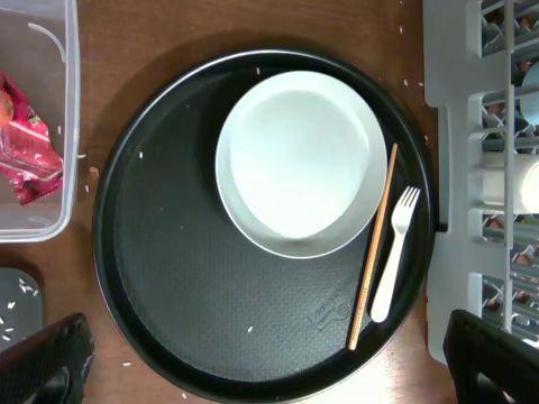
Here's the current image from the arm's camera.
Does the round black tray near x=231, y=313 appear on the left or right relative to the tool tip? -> Left
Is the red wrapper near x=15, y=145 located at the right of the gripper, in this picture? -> No
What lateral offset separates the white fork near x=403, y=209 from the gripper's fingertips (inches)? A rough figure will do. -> 6 in right
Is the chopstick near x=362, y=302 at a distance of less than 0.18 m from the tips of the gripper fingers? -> No
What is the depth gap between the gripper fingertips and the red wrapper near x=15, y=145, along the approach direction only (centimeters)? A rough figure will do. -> 21 cm
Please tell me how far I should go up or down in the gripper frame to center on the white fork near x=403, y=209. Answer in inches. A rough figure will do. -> 5 in down
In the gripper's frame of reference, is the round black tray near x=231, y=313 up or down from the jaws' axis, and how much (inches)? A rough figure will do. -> 8 in down
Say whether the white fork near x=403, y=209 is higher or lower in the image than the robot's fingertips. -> Higher
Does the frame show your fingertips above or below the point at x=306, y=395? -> Above
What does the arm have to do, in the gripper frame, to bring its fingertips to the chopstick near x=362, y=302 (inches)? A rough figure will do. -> 4 in right / 8 in down / 10 in forward
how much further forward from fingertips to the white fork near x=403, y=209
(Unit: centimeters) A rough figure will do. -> 30 cm
